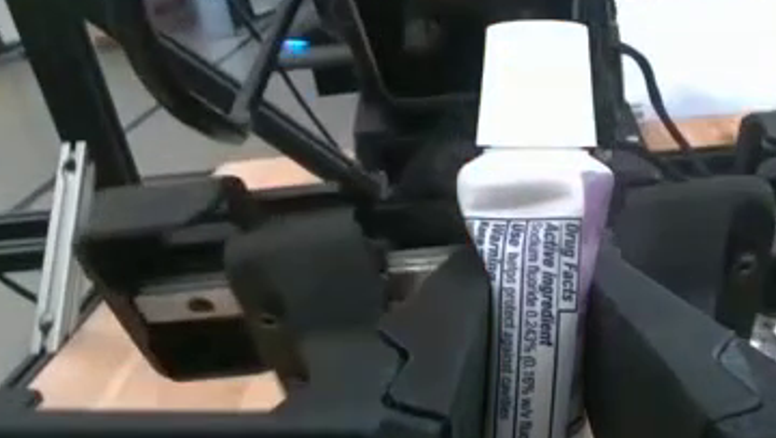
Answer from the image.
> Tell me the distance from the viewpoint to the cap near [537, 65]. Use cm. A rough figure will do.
10
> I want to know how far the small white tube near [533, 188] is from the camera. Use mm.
88
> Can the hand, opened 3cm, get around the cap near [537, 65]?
Yes.
